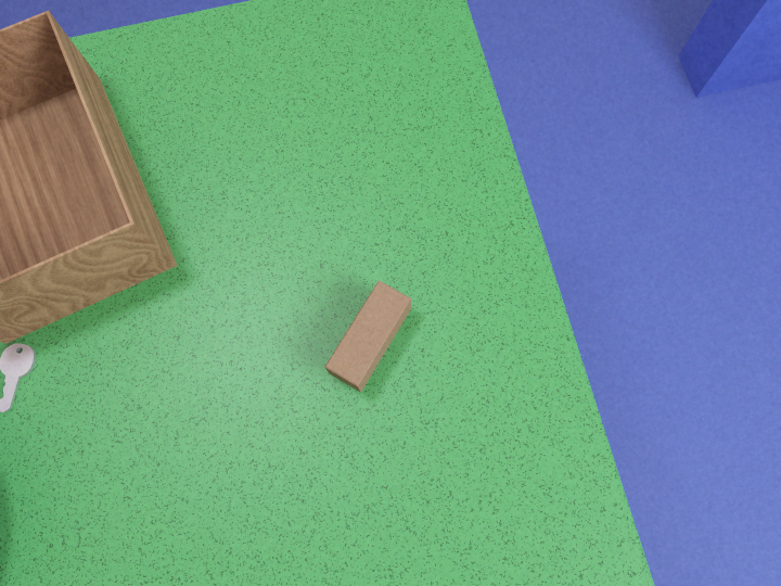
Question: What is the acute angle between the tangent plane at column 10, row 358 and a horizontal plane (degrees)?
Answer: 0

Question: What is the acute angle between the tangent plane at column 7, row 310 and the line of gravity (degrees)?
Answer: 0

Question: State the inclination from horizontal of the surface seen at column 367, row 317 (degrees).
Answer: 0

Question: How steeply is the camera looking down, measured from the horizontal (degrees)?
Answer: 73

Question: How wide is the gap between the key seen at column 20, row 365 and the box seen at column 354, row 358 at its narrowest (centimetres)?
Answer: 19.0

